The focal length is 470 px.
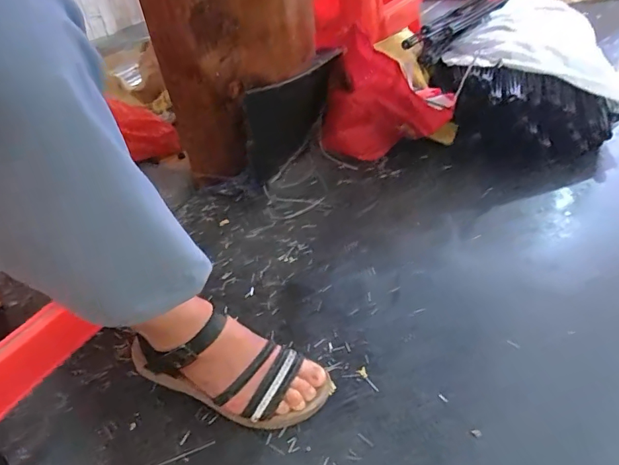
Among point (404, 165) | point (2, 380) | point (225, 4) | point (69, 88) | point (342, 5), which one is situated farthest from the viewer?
point (342, 5)

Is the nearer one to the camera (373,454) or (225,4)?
(373,454)

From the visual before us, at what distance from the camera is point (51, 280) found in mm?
310

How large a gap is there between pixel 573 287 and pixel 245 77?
26.07 inches

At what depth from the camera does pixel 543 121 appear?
0.913 meters

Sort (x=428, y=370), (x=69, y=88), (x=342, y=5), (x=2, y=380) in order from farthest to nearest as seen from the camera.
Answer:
(x=342, y=5) > (x=428, y=370) > (x=2, y=380) > (x=69, y=88)

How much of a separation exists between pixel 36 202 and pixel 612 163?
0.930 m

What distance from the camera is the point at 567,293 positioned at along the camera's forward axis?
78.4cm

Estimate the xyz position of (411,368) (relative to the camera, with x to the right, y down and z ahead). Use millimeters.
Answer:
(136, 184, 635)

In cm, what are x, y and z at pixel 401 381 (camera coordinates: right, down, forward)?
(11.6, 19.0, 60.1)

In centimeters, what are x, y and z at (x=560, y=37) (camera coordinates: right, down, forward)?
(63.2, -49.3, 123.3)

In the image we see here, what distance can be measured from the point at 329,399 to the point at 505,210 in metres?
0.464

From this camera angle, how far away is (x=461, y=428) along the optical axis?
1.875 feet

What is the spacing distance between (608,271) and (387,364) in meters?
0.419

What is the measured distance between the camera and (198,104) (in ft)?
2.792

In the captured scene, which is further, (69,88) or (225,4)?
(225,4)

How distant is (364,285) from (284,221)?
0.719 feet

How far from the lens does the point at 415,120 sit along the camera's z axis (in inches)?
37.36

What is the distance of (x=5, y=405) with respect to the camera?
1.486ft

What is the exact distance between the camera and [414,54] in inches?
40.95

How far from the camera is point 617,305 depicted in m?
0.747

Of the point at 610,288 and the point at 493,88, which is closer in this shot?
the point at 610,288

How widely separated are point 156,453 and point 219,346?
0.462ft
